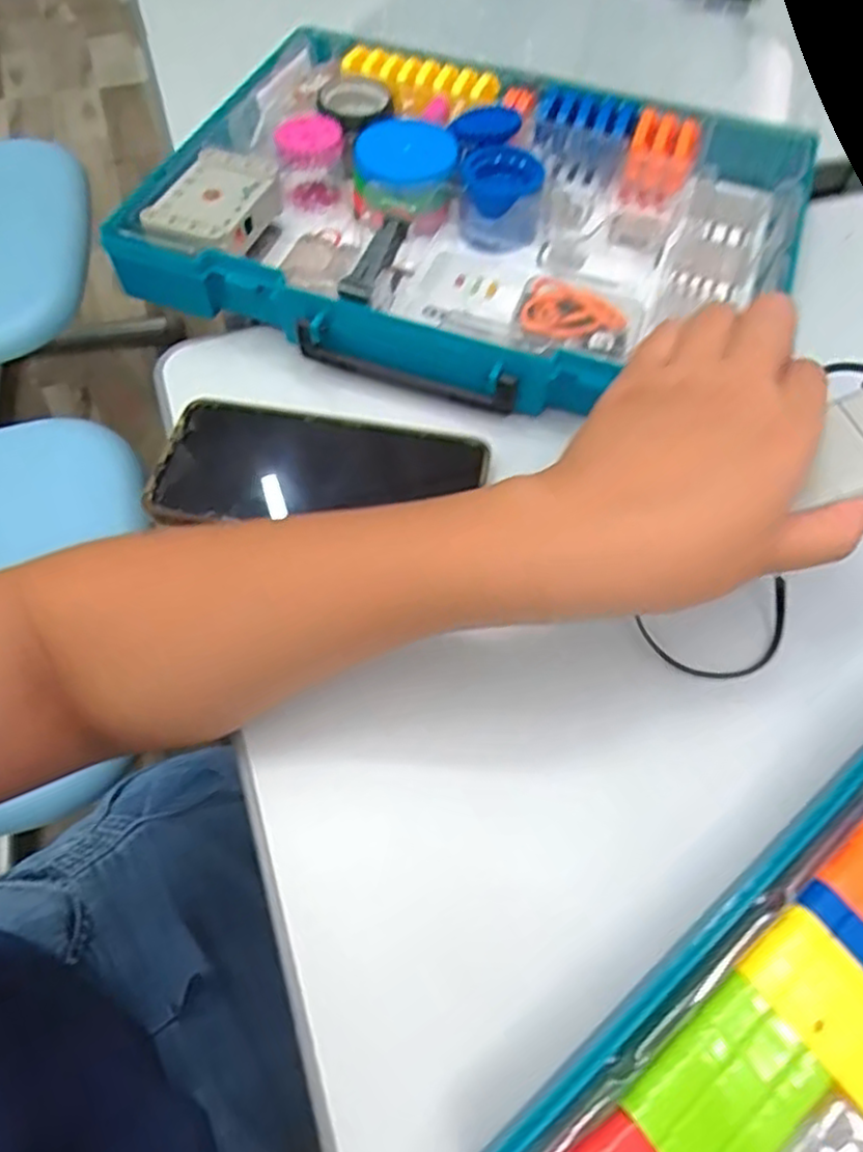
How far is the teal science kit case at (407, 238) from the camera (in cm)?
43.3
